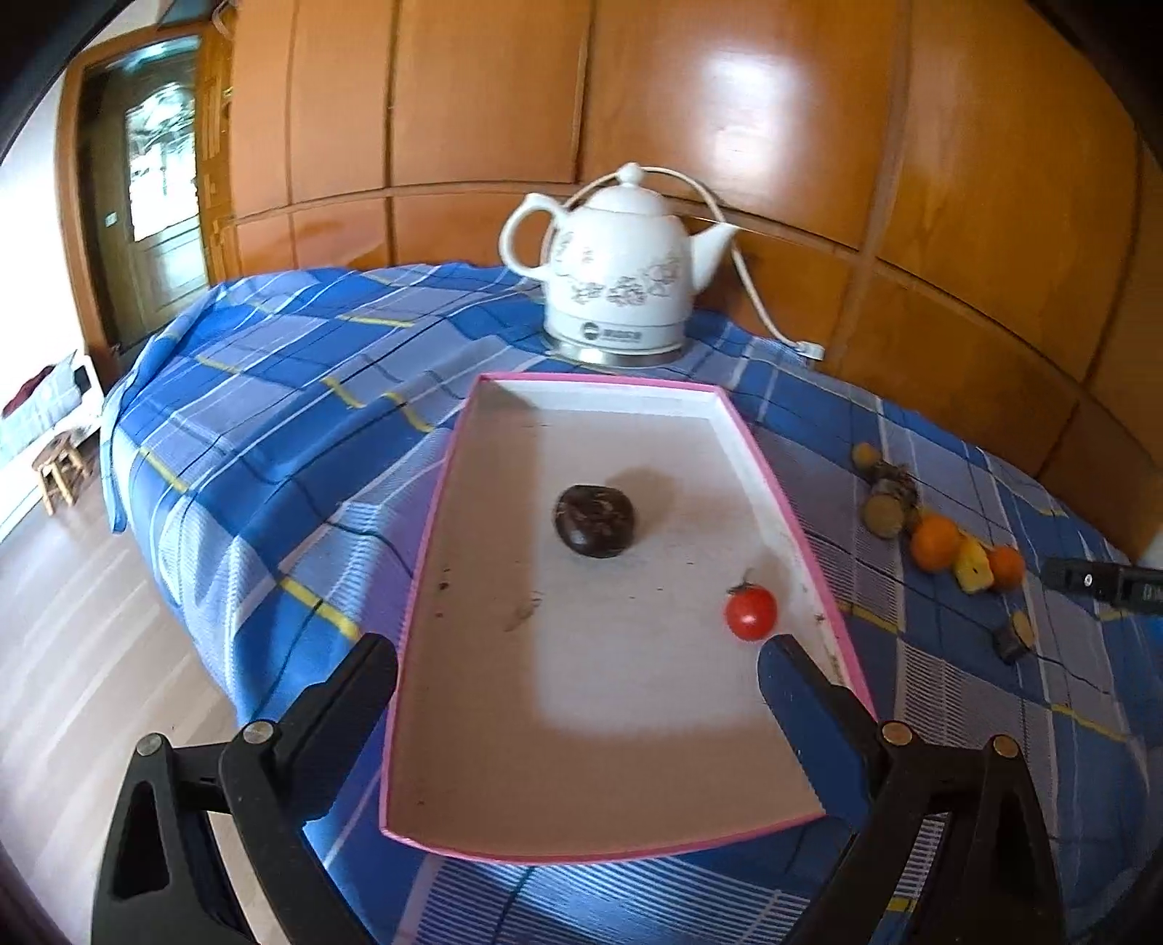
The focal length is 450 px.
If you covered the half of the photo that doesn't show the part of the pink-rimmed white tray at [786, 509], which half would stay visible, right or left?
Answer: right
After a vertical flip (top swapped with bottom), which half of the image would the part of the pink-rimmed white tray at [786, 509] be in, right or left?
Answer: right
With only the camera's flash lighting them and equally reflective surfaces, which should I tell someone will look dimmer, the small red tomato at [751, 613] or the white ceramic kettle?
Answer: the white ceramic kettle
